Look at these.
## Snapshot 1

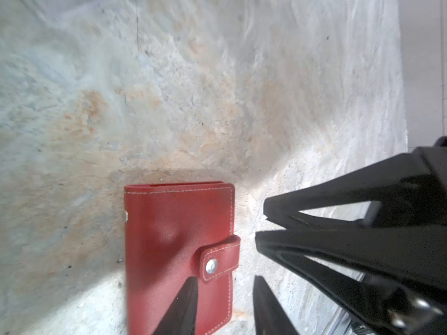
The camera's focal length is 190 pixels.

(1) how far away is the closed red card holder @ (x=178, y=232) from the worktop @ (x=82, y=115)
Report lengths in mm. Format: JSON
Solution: {"result_mm": 81}
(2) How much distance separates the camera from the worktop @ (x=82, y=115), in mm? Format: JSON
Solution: {"result_mm": 102}
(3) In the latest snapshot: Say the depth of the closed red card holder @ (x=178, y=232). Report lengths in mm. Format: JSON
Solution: {"result_mm": 117}
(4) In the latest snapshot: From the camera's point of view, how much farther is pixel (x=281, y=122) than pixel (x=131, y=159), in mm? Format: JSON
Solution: {"result_mm": 77}
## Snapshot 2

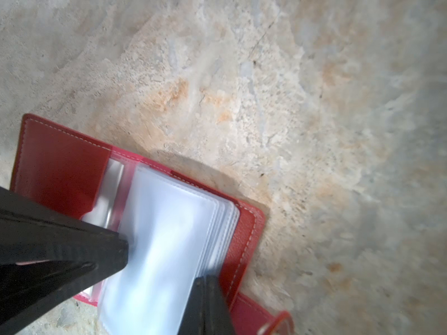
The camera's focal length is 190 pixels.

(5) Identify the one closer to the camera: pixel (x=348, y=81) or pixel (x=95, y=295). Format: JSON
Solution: {"result": "pixel (x=348, y=81)"}
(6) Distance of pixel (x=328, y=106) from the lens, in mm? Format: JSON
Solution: {"result_mm": 91}
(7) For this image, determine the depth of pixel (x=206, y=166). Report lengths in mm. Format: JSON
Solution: {"result_mm": 107}
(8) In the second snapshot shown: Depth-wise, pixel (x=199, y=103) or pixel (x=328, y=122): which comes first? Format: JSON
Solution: {"result": "pixel (x=328, y=122)"}
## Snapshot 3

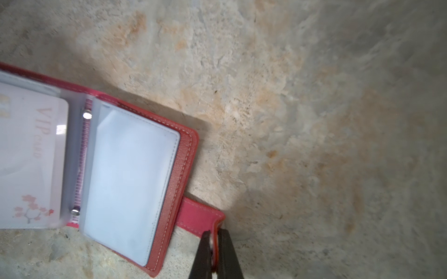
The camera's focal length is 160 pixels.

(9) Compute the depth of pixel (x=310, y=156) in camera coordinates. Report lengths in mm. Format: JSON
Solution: {"result_mm": 88}
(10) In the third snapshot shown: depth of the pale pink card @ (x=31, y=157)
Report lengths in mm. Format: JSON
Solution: {"result_mm": 98}
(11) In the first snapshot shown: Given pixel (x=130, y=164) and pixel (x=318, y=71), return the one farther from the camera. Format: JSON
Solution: {"result": "pixel (x=318, y=71)"}
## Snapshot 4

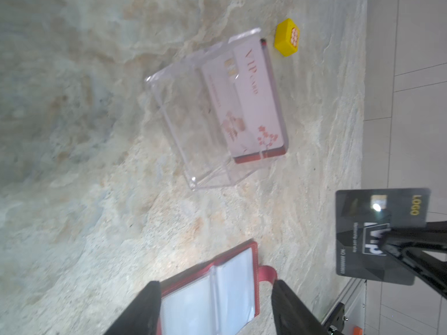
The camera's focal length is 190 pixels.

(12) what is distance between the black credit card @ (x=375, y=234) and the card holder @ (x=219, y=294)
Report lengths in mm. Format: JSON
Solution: {"result_mm": 171}
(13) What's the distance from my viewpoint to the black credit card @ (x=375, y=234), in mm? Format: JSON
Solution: {"result_mm": 180}
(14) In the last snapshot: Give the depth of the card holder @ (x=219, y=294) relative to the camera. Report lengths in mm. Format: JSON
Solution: {"result_mm": 221}
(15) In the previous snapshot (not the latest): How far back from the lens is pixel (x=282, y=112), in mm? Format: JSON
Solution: {"result_mm": 89}
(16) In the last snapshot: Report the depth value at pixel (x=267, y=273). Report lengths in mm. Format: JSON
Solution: {"result_mm": 279}
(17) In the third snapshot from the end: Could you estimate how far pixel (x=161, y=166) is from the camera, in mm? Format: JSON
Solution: {"result_mm": 116}
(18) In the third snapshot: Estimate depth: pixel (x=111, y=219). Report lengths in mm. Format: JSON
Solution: {"result_mm": 113}
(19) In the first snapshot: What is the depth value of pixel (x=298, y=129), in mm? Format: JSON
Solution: {"result_mm": 208}
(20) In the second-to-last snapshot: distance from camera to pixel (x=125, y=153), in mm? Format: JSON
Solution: {"result_mm": 103}
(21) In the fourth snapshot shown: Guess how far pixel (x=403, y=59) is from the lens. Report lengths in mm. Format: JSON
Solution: {"result_mm": 554}
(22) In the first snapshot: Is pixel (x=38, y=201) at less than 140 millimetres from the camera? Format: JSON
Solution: {"result": true}
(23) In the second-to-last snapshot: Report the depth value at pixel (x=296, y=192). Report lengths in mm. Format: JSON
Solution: {"result_mm": 91}
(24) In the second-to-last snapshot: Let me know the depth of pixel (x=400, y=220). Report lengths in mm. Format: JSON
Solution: {"result_mm": 81}
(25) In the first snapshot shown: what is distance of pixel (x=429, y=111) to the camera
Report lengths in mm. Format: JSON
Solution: {"result_mm": 440}
